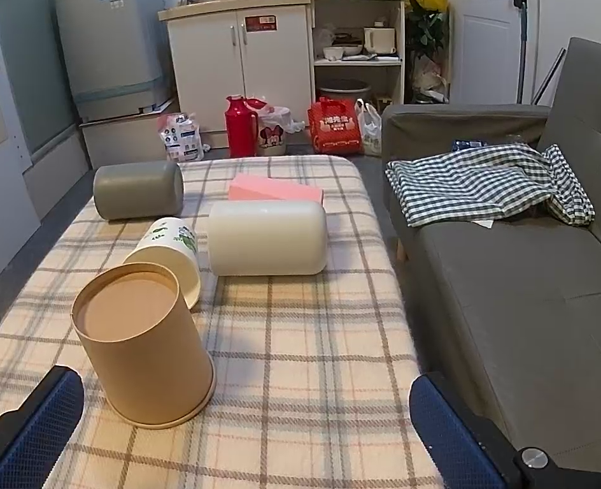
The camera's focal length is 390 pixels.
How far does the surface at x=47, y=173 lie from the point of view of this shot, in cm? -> That's 157.4 cm.
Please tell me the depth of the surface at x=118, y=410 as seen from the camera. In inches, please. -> Around 9.5 in.
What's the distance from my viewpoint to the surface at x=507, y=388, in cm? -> About 48.1 cm.
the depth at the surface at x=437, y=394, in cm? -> I'd estimate 9.3 cm.
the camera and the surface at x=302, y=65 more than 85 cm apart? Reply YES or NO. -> YES.
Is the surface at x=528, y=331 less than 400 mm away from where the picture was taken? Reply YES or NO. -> NO.
